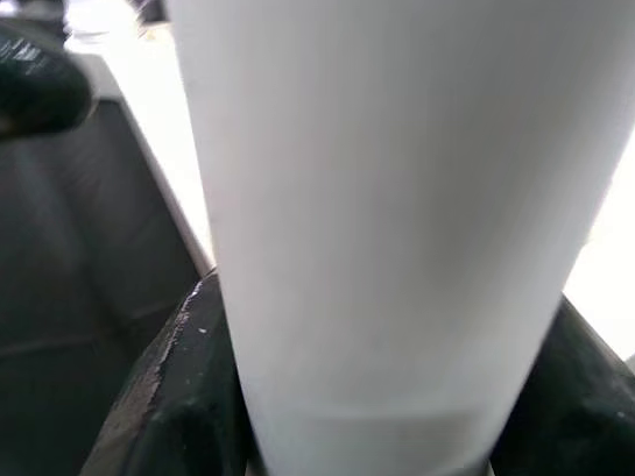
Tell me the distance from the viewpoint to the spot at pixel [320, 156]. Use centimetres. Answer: 4.7 centimetres
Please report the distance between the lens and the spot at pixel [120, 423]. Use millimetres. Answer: 57 millimetres
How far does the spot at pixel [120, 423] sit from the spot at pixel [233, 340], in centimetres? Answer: 1.6 centimetres
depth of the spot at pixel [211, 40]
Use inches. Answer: 1.8 inches
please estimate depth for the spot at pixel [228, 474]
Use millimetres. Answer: 61 millimetres
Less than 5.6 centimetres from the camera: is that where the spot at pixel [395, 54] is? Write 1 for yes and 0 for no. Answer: 1
